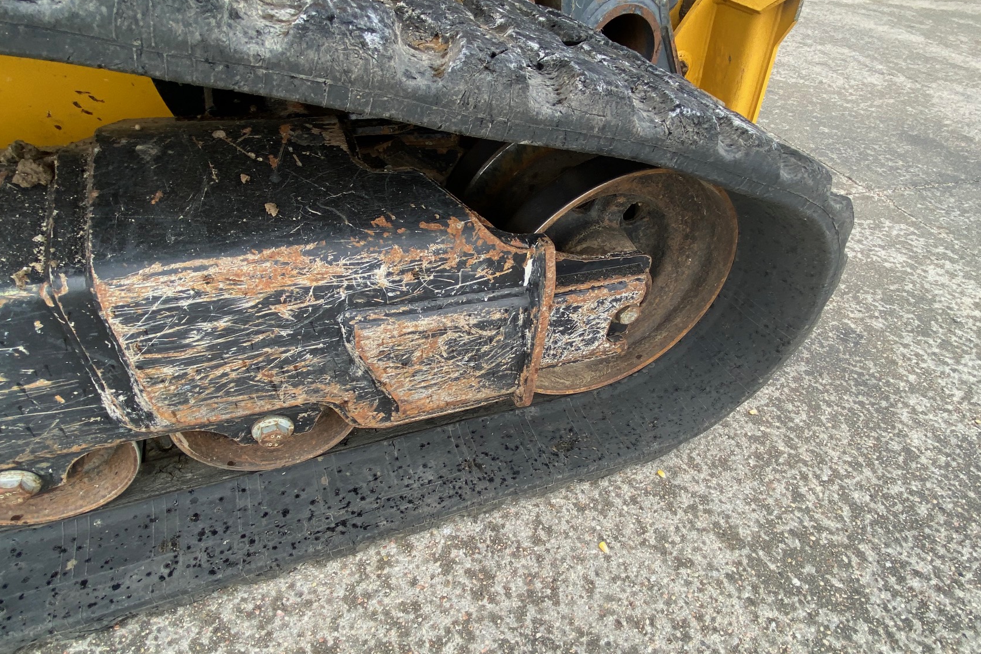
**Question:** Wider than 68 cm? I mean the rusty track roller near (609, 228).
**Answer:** no

